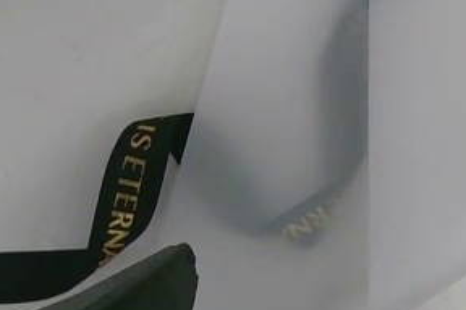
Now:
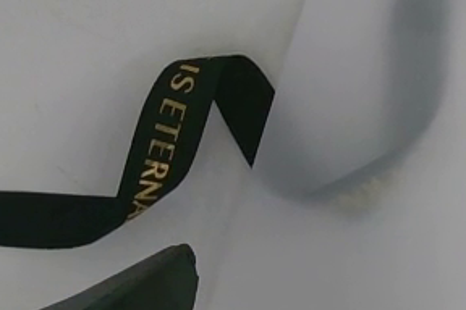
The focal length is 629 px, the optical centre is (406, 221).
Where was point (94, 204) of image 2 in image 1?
[66, 257]
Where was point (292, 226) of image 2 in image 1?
[249, 259]
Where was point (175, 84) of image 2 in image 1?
[134, 143]
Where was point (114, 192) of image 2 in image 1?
[84, 244]
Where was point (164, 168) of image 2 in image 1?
[129, 218]
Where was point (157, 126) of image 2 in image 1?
[121, 181]
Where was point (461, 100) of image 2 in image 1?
[387, 132]
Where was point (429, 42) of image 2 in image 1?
[353, 85]
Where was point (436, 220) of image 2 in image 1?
[376, 239]
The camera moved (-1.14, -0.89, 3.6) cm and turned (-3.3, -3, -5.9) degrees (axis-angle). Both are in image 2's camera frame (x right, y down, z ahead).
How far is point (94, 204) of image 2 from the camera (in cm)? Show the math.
Same point in image 1: (66, 257)
Lens distortion: too large to triangulate
Depth: about 27.7 cm
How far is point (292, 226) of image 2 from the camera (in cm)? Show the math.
Same point in image 1: (249, 259)
Lens distortion: small
Corrected for the turn = (249, 259) rotated by (3.3, 3, 5.9) degrees = (283, 208)
Disparity in y = 208 - 226 = -18 px
Pixels from centre = 208 - 221 = -13 px
Depth = (focal length * move down - pixels from centre * move ahead) / disparity = (629 * (-0.89) - (-13) * 3.6) / (-18) = (-559.81 - (-46.8)) / (-18) = -513.01 / (-18) = 28.5 cm
